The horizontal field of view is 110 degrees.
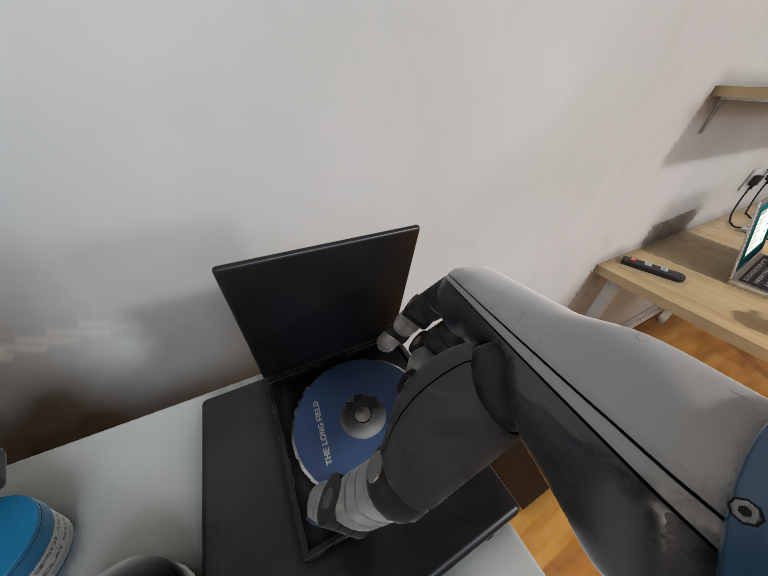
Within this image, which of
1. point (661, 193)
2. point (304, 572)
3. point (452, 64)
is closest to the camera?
point (304, 572)

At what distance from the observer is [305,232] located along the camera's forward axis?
36.3 centimetres

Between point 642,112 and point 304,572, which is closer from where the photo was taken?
point 304,572

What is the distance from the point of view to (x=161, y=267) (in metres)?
0.307

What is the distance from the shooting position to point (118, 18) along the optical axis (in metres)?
0.201

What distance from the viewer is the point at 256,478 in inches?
7.86

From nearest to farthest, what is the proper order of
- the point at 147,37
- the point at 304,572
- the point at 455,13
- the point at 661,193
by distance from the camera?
the point at 304,572
the point at 147,37
the point at 455,13
the point at 661,193

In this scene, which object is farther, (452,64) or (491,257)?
(491,257)

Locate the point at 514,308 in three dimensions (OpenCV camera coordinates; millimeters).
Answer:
(49, 8, 103)

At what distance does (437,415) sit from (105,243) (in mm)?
356

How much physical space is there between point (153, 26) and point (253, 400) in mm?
312

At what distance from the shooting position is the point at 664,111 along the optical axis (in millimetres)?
585

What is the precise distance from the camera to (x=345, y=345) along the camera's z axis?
0.905ft

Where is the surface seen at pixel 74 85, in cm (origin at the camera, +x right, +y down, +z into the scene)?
(-23.7, -15.5, 20.9)

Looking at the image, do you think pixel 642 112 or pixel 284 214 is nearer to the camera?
pixel 284 214

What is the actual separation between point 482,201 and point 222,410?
0.478m

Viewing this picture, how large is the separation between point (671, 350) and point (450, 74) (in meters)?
0.385

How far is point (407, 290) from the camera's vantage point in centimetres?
52.6

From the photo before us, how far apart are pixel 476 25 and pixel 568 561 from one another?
1400 millimetres

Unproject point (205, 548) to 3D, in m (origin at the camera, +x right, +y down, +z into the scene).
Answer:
(-0.112, 0.163, 0.170)

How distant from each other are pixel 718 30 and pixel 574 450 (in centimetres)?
91.3

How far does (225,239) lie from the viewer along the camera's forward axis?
0.322 metres

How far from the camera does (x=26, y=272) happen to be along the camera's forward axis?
0.842 ft
